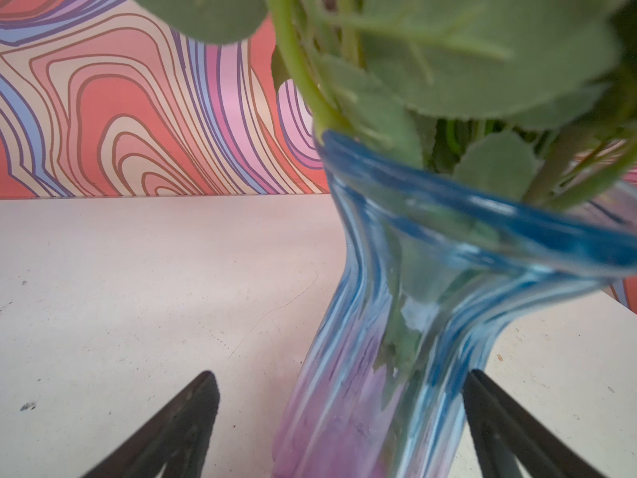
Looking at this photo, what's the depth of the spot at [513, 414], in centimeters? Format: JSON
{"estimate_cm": 6.7}
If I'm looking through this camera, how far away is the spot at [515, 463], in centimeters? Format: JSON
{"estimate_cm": 7.0}
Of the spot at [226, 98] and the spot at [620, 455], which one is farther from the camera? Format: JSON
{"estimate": "spot at [226, 98]"}
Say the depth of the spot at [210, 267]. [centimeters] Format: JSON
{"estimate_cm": 34.3}
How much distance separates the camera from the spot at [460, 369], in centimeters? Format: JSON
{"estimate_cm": 13.5}
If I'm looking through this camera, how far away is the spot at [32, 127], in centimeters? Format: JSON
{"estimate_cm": 39.2}
